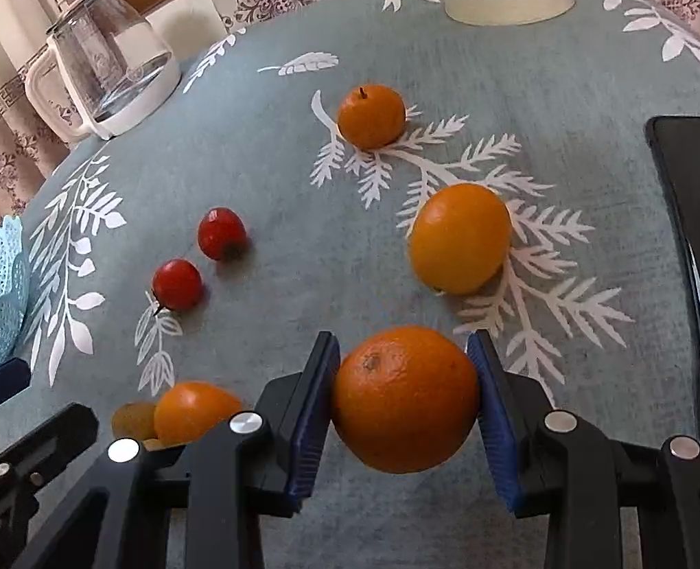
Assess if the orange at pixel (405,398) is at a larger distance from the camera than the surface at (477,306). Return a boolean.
false
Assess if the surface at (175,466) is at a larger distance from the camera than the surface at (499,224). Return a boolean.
false
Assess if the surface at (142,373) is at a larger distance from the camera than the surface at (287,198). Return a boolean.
false
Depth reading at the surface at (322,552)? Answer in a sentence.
Its depth is about 0.125 meters.
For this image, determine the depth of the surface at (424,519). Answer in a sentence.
Its depth is about 0.121 meters.
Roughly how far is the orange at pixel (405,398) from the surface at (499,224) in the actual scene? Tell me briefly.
0.082 meters
